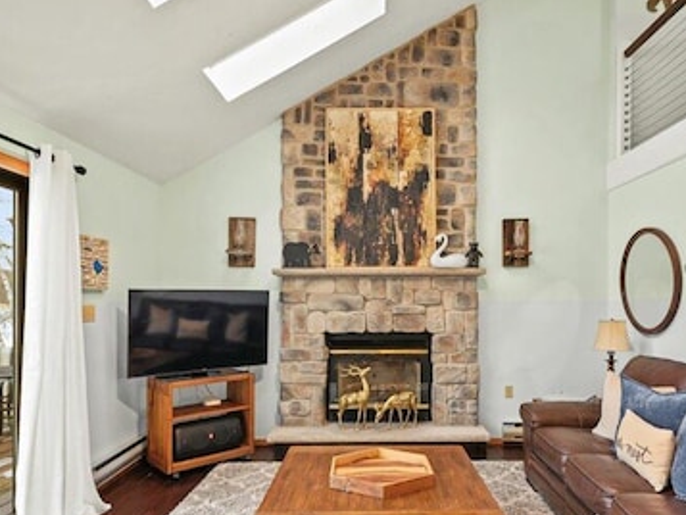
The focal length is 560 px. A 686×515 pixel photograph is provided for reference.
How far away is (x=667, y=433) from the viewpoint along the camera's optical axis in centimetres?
251

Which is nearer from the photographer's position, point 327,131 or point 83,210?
point 83,210

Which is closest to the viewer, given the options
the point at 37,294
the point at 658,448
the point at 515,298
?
the point at 658,448

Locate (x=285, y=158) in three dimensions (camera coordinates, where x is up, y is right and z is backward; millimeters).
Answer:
(871, -501, -5180)

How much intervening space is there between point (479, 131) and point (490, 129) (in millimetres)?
104

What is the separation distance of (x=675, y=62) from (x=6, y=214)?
16.5 ft

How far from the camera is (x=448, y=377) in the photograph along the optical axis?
4873 millimetres

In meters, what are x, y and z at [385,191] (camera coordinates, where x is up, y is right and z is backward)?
(0.58, 0.39, -5.09)

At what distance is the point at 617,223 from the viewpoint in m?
4.73

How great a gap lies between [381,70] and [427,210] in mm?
1337

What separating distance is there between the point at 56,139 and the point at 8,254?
78 cm

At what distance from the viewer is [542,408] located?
12.0ft

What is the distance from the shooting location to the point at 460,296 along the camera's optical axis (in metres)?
4.93

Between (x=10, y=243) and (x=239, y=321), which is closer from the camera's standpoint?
(x=10, y=243)

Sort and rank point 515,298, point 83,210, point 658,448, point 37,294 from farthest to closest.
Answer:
point 515,298 > point 83,210 > point 37,294 > point 658,448

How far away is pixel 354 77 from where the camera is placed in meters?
5.22

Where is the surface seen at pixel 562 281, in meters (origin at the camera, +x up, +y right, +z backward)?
(-0.22, 1.98, -4.93)

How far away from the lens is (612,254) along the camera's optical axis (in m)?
4.83

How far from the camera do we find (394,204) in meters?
5.07

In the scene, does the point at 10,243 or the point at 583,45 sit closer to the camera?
the point at 10,243

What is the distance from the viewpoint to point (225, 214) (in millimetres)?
5202

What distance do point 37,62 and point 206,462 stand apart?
9.31 ft

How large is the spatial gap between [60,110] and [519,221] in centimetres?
360
